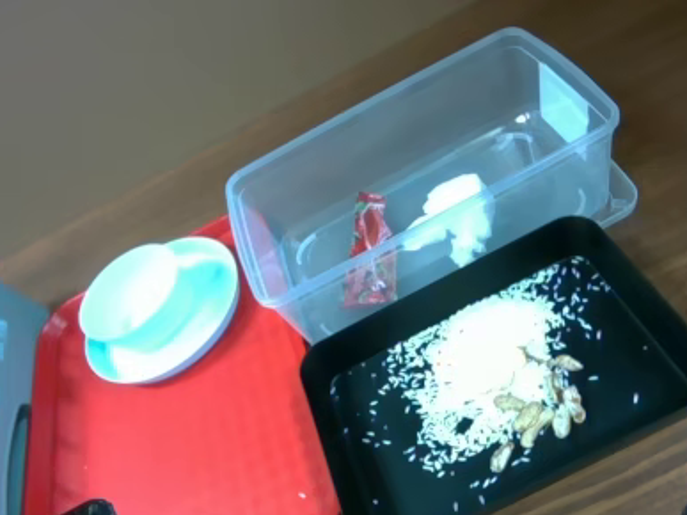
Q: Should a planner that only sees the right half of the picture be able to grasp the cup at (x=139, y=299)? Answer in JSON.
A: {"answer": "no"}
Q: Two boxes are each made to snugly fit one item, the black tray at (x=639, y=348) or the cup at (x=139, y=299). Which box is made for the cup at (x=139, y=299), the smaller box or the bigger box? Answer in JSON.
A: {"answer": "the smaller box"}
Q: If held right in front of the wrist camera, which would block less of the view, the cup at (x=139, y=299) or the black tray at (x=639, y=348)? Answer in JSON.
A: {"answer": "the cup"}
